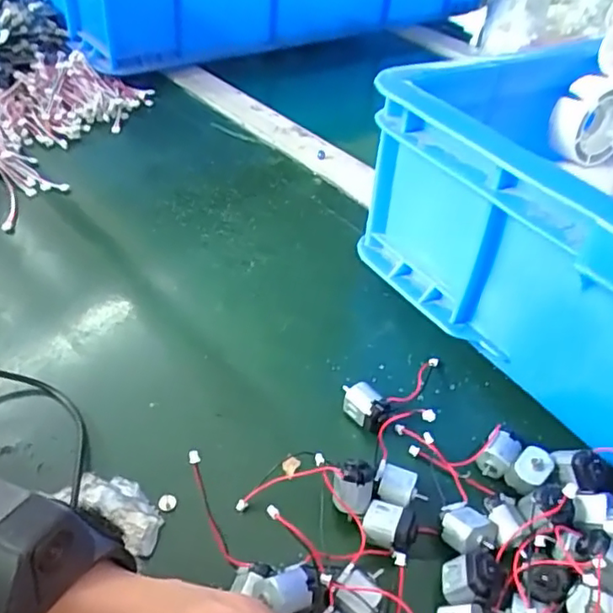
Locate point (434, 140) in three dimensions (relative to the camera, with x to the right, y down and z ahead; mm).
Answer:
(64, -83, 301)

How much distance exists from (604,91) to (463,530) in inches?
11.29

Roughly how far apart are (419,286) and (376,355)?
0.049 meters

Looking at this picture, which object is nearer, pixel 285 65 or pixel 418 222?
pixel 418 222

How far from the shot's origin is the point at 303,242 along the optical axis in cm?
44.0

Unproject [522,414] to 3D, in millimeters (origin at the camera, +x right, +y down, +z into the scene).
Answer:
(116, 58, 325)

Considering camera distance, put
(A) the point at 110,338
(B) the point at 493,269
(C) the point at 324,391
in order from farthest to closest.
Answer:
(A) the point at 110,338 > (C) the point at 324,391 > (B) the point at 493,269

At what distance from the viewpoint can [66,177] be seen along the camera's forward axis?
0.481 m

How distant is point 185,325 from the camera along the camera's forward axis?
381 millimetres

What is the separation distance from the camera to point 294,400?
345 millimetres

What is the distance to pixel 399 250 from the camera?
37.9 centimetres

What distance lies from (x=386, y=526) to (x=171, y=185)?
1.080 feet

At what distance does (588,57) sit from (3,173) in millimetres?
431

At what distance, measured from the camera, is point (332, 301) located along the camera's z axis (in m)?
0.401

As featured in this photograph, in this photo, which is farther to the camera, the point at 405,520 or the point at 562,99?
the point at 562,99

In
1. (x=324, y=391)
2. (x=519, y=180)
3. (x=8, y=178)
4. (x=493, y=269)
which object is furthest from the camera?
(x=8, y=178)

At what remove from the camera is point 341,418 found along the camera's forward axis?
33.4cm

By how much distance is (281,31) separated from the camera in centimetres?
77.5

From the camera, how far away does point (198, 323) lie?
0.380 m

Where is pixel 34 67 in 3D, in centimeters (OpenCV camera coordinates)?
(-25.9, -22.7, 57.3)

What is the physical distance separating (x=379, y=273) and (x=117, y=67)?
0.387m

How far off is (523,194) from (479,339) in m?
0.095

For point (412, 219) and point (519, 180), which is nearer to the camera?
point (519, 180)
